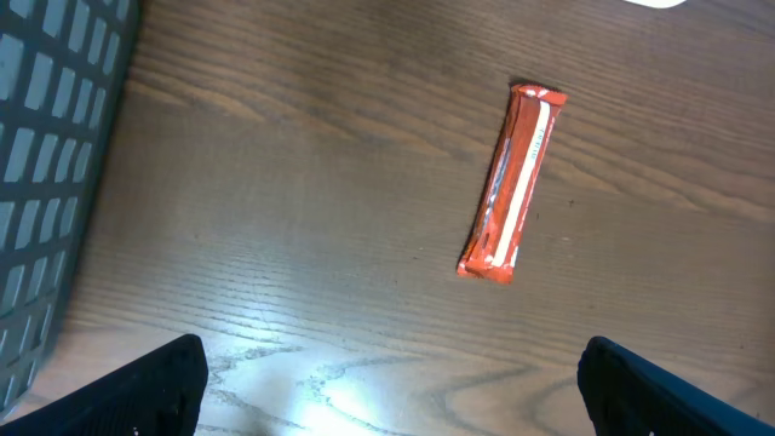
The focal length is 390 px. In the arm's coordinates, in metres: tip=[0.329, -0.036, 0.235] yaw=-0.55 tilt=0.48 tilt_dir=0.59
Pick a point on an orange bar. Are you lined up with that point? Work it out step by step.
Orange bar: pixel (512, 182)
Spot straight below the gripper: (325, 251)
Offset right in the picture ≈ 0.160 m
Offset up in the picture ≈ 0.062 m
Picture right, in the arm's axes = (cos(yaw), sin(yaw)) = (cos(-0.55), sin(-0.55)) = (0.853, -0.523)
Picture up, in the arm's axes = (-sin(yaw), cos(yaw)) = (0.523, 0.853)
Move = offset right * picture right + offset up * picture up = 0.160 * (0.853, -0.523) + 0.062 * (0.523, 0.853) = (0.169, -0.031) m
Target = tip + move = (0.329, -0.036) + (0.169, -0.031) = (0.498, -0.067) m
Distance to move = sqrt(0.169^2 + (-0.031)^2) = 0.172 m
Lined up (within 0.02 m)? 0.172 >= 0.02, so no
